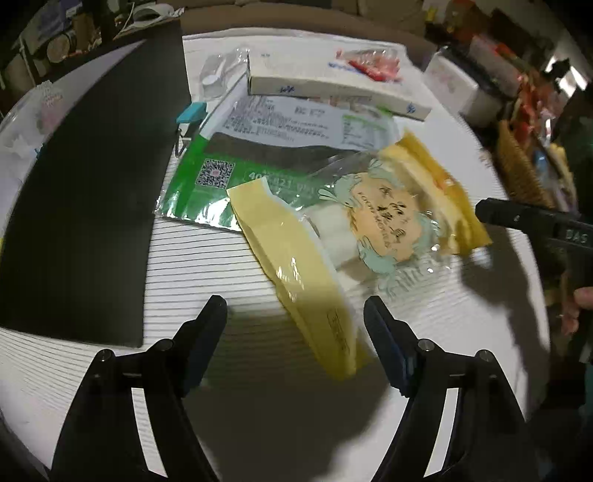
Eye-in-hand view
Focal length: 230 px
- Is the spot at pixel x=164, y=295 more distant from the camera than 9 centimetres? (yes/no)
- Yes
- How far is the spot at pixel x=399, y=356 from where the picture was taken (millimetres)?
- 69 millimetres
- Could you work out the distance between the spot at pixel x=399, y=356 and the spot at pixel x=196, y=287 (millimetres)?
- 138 millimetres
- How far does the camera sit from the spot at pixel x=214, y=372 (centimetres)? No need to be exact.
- 13 centimetres
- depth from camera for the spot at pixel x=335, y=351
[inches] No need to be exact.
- 5 inches
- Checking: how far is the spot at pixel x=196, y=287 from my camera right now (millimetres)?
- 153 millimetres
